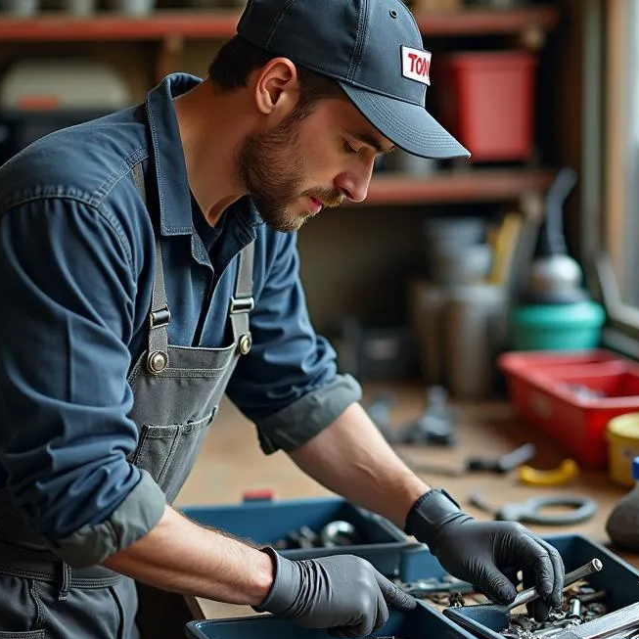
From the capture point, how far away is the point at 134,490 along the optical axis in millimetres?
1806

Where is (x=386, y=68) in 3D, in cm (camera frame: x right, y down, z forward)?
(9, -34, 197)

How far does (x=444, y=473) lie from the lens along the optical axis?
3115 millimetres

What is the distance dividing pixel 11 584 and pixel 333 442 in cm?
63

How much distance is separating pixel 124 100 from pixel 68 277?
231 centimetres

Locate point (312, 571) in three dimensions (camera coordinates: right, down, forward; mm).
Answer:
(-10, 347, 1961)

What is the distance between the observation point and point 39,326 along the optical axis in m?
1.77

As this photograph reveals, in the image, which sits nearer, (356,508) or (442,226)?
(356,508)

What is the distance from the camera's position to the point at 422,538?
2348 millimetres

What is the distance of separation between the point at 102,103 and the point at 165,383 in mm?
2020

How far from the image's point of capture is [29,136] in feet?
13.0

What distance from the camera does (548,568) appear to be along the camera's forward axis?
2.15 metres

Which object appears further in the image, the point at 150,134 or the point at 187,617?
the point at 187,617

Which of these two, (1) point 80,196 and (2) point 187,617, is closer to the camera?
(1) point 80,196

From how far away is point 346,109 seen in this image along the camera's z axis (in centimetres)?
198

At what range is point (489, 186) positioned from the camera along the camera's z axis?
3988 mm

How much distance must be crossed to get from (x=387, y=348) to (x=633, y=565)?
5.74ft

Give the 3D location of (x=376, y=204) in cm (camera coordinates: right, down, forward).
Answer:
(17, -34, 425)

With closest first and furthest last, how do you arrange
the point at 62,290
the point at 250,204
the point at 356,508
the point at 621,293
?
the point at 62,290, the point at 250,204, the point at 356,508, the point at 621,293

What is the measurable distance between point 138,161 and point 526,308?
190 cm

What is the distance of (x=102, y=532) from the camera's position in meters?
1.78

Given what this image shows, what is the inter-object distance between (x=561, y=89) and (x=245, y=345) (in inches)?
82.7

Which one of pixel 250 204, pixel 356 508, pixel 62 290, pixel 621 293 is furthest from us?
pixel 621 293
